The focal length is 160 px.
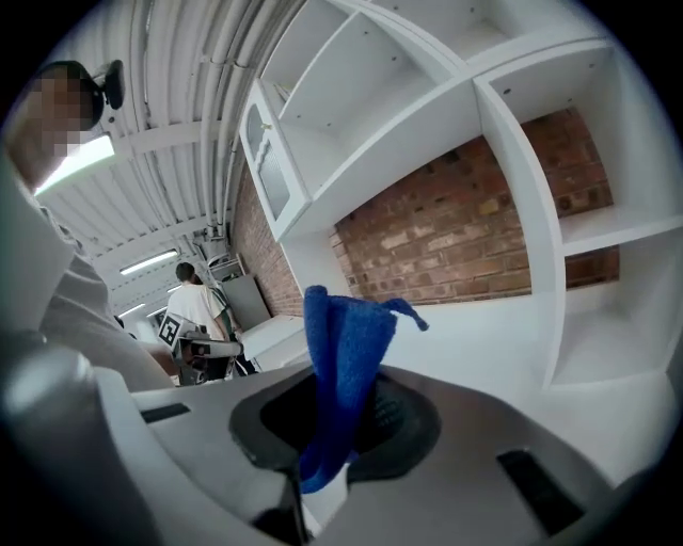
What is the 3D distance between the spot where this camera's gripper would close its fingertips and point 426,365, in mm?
391

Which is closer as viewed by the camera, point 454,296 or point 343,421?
point 343,421

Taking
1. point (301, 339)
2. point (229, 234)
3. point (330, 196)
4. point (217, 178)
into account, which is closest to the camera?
point (330, 196)

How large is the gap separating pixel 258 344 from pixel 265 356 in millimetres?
209

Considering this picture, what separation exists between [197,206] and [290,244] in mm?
2711

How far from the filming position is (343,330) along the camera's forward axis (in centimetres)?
8.2

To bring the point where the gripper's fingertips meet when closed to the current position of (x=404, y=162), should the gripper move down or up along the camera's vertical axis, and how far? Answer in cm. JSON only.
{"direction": "up", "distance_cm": 33.9}

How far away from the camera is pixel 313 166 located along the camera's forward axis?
41.7cm

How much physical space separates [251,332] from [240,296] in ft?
2.259

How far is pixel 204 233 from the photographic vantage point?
266.5 centimetres

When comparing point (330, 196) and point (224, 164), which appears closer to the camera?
point (330, 196)

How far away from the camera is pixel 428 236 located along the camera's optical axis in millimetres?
503

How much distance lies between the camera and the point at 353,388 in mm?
77

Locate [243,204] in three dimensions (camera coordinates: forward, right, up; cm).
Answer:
(173.4, -121.2, 94.4)

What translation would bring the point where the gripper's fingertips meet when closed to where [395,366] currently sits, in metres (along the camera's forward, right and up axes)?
(0.313, 0.164, -0.197)

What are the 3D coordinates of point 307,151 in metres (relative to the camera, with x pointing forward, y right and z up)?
(0.415, -0.101, 0.392)

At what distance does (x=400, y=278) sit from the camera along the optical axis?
645 millimetres

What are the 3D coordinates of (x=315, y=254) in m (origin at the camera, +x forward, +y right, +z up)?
(0.712, -0.115, 0.113)

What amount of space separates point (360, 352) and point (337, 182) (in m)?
0.366

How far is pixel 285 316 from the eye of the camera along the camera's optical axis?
6.144ft

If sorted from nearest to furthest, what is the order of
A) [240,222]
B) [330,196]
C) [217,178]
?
[330,196], [217,178], [240,222]

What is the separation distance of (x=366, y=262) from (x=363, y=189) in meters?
0.374

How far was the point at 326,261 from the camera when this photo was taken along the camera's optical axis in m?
0.741

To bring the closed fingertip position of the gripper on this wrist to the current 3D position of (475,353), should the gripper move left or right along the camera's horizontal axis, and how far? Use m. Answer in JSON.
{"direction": "right", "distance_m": 0.345}

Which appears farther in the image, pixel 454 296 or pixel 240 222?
pixel 240 222

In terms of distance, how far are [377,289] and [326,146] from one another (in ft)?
2.064

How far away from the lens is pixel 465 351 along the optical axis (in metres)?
0.341
